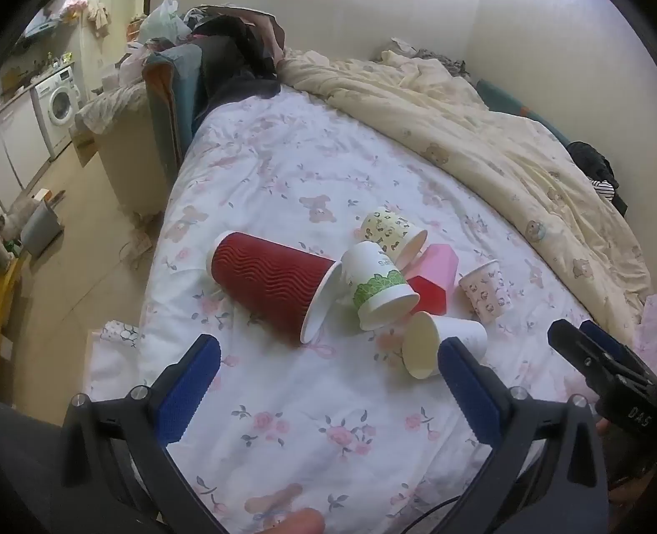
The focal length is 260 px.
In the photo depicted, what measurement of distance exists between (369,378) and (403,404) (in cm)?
4.8

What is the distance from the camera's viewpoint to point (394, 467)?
7.28 inches

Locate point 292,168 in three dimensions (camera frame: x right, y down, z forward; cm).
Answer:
(-6.5, -17.6, 43.2)

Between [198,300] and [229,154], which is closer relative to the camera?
[198,300]

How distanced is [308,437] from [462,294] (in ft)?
0.92

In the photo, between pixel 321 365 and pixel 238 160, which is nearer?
pixel 321 365

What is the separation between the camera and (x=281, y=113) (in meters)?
0.56

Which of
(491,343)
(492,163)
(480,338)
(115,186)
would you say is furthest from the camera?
(115,186)

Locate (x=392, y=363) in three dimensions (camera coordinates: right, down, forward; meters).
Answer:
(0.072, 0.107, 0.266)

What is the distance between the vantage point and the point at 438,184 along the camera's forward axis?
49.0 cm

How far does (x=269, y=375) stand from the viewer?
8.96 inches

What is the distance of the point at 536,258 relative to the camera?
1.341 feet

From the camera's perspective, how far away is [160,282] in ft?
0.81

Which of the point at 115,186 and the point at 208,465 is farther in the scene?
the point at 115,186

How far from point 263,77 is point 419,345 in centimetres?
107.7

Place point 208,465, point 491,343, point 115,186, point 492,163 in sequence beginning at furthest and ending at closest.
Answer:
point 115,186 > point 492,163 > point 491,343 > point 208,465

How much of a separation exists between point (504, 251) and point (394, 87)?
0.63 m

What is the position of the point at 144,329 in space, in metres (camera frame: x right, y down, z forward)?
(-0.194, 0.067, 0.214)

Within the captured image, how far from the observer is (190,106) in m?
0.40

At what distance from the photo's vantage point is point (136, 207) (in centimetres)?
77.0

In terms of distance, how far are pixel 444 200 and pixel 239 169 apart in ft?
1.30

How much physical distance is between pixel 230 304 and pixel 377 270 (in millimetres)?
160

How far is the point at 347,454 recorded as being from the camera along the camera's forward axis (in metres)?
0.19
